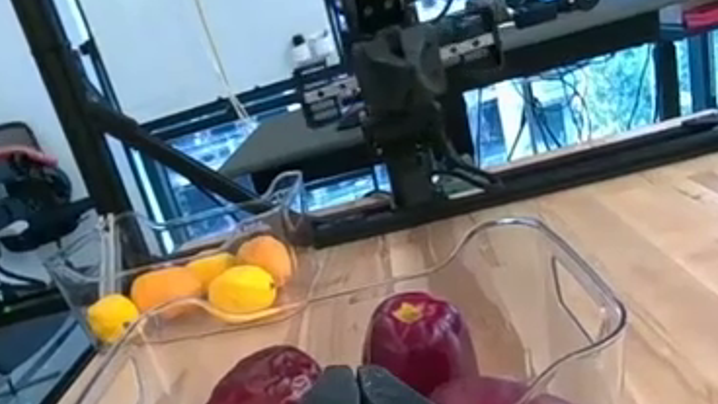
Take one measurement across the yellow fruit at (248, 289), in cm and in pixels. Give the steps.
Real span ≈ 6.5 cm
Edges: (209, 289), (276, 289)
Apparent span = 276 − 209 = 67 px
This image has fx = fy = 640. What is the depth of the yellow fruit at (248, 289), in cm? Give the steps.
Distance = focal length × real span / apparent span = 640 × 6.5 / 67 = 62.1 cm
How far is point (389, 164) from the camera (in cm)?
73.5
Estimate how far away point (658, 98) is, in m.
2.700
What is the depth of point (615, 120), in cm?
281.8
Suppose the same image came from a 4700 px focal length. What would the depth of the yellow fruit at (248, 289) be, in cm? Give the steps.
Distance = focal length × real span / apparent span = 4700 × 6.5 / 67 = 456.0 cm
